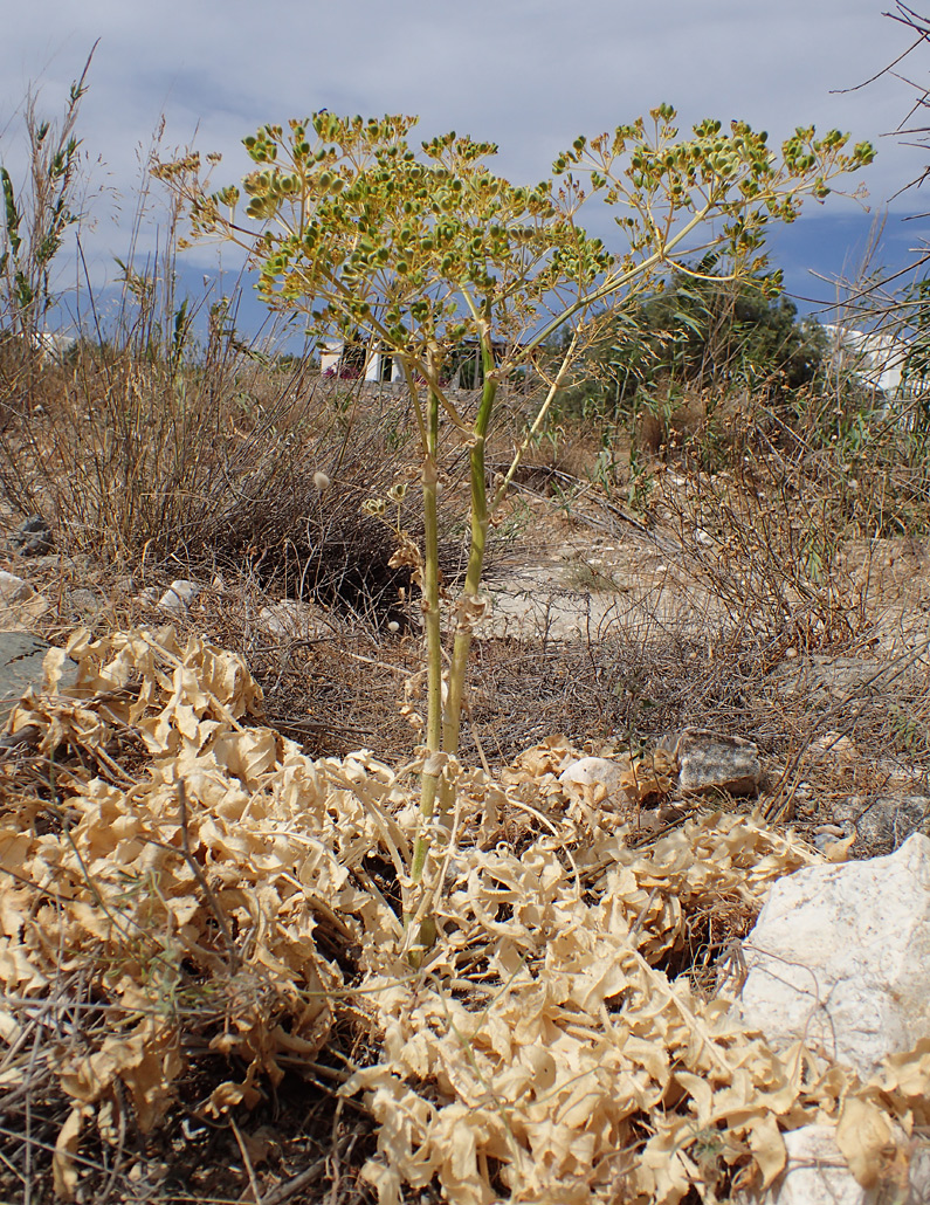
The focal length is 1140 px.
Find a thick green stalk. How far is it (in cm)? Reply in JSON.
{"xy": [433, 644], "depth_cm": 134.6}
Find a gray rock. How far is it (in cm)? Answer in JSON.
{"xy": [717, 763], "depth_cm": 174.2}
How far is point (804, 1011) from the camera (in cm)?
123.3
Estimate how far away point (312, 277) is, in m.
1.219
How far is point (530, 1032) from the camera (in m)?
1.202
